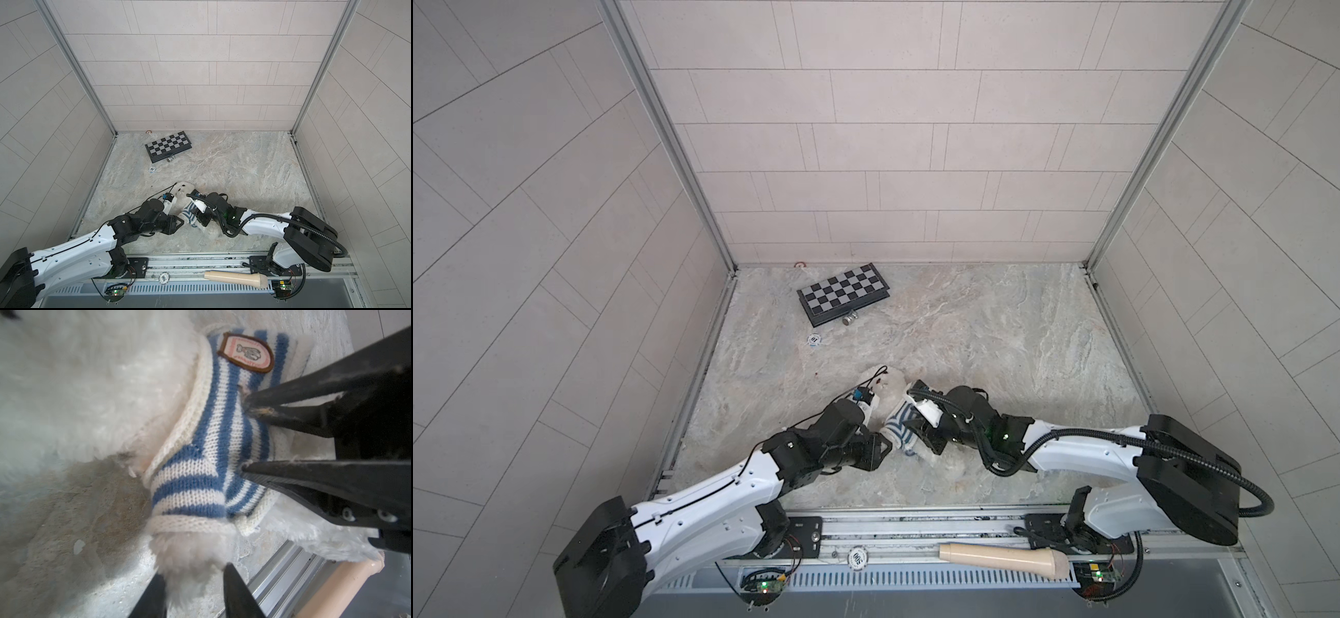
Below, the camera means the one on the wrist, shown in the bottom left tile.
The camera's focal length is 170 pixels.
[request] Tell me the distance from the viewpoint to the blue-and-white striped shirt at (214, 443). [inches]
[reply] 3.8 inches
[request] For the spot at (141, 379) and the spot at (62, 542), whose distance to the camera is larger?
[reply] The spot at (62, 542)
[request] Is the spot at (313, 328) nearer to the camera than the spot at (316, 477), or the other way round?
[reply] The spot at (316, 477)
[request] Would the spot at (155, 422) be farther from the viewpoint than the spot at (316, 509)?
[reply] No
[request] camera to the spot at (145, 385) distance pls
[inches]
[reply] 3.0 inches
